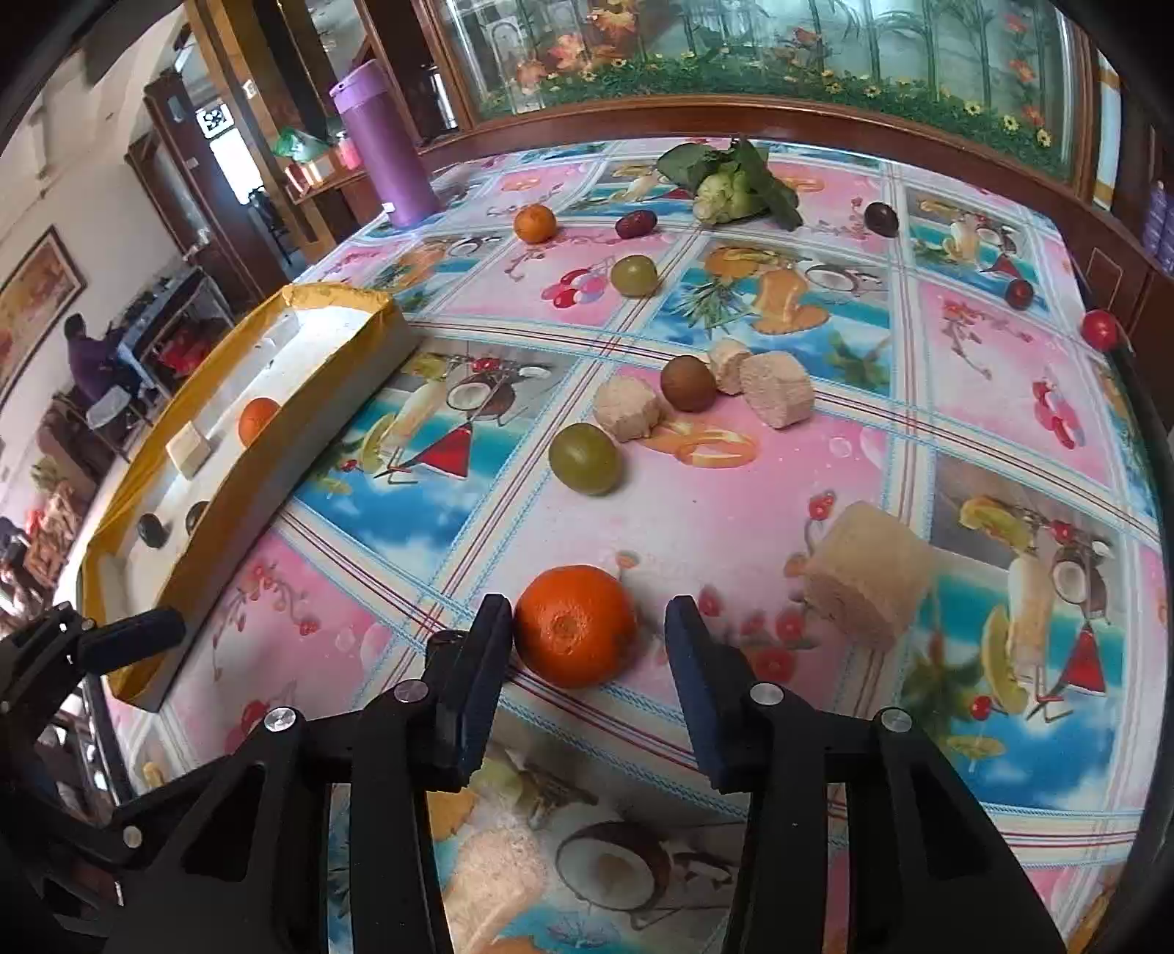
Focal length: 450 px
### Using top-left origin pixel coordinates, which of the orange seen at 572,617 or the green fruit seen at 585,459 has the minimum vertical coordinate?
The green fruit

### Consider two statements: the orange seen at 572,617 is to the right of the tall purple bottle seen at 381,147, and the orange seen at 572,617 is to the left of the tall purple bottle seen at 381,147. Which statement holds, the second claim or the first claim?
The first claim

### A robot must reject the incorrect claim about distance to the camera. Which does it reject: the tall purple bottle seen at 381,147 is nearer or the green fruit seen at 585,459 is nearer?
The tall purple bottle is nearer

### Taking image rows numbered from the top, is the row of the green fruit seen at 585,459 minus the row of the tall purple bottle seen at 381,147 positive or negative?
Positive

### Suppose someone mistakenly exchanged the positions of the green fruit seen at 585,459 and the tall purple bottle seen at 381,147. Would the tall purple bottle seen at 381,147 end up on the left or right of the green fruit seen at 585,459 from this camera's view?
Right

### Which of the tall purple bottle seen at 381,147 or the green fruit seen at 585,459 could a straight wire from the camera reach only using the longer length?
The tall purple bottle

